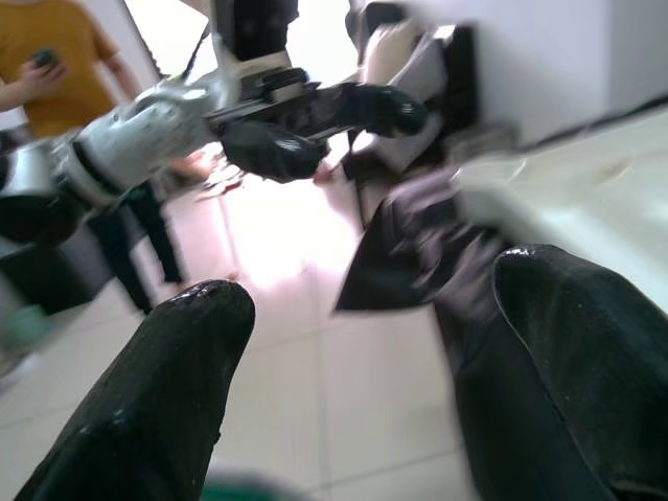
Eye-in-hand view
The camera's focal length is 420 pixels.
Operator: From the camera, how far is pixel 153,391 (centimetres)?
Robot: 6.5
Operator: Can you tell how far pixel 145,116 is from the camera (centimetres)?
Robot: 32.0
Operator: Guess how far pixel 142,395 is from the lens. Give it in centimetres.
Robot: 6.3
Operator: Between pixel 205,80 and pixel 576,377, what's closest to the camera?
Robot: pixel 576,377
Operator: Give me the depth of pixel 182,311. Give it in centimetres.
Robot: 7.8
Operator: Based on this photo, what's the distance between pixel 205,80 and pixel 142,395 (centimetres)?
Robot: 28.2
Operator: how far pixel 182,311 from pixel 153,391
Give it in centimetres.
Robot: 1.7
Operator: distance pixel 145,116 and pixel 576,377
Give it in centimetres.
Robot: 33.2
